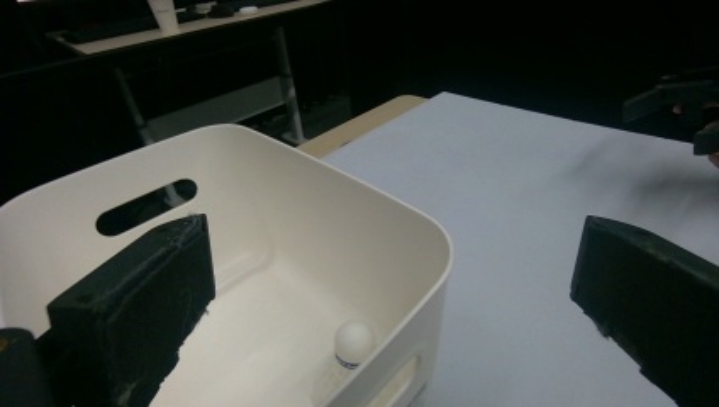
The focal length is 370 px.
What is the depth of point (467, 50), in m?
1.093
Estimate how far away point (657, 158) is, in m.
0.502
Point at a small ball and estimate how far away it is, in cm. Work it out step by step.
Position in the image: (355, 345)
Edge pixels: (334, 342), (373, 342)
Apparent size = 373 - 334 = 39 px
Real size ≈ 2.4 cm
Distance from the camera = focal length · real size / apparent size = 370 · 2.4 / 39 = 22.8 cm
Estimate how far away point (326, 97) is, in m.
2.551
